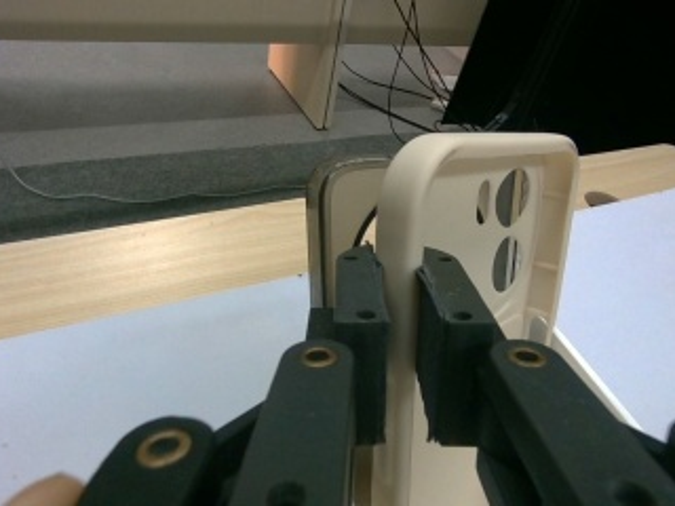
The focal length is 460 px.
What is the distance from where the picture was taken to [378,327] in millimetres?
78

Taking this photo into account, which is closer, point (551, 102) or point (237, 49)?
point (551, 102)

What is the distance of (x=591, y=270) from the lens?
0.344m

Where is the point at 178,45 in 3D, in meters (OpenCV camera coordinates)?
(-0.723, -0.947, 2.107)

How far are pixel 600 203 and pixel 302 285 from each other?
1.132 ft

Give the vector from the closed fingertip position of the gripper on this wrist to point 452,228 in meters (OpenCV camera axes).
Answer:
(0.022, -0.015, 0.029)

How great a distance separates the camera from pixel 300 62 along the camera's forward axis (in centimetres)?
175.8

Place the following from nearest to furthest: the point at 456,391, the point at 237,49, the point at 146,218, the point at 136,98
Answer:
the point at 456,391 < the point at 146,218 < the point at 136,98 < the point at 237,49

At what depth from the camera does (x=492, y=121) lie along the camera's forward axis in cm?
148.3

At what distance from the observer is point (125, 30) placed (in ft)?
4.203

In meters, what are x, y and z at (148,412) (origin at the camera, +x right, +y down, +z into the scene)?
(-0.088, 0.074, 0.216)

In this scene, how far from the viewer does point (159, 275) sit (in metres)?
0.302

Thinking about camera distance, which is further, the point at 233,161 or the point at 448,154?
the point at 233,161

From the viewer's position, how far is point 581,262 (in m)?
0.351

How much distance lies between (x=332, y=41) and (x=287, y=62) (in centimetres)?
38.7

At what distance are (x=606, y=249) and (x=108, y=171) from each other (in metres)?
1.387

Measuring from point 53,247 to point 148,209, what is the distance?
3.472ft

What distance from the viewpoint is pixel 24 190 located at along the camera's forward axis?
128.0 centimetres

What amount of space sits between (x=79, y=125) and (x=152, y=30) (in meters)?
0.455

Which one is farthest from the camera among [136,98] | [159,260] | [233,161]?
[136,98]

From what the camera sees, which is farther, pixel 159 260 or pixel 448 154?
pixel 159 260

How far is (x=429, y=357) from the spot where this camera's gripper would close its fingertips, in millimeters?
30

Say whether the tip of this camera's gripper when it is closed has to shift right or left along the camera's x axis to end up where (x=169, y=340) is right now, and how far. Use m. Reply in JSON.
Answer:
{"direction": "left", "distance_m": 0.103}

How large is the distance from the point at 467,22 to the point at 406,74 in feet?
1.595

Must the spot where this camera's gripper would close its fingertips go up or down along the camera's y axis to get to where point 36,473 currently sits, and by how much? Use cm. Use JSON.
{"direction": "down", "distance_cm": 8.3}

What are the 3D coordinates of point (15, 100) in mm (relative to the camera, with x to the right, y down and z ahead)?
(-1088, -518, 1585)

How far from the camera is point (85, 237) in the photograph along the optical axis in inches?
12.57
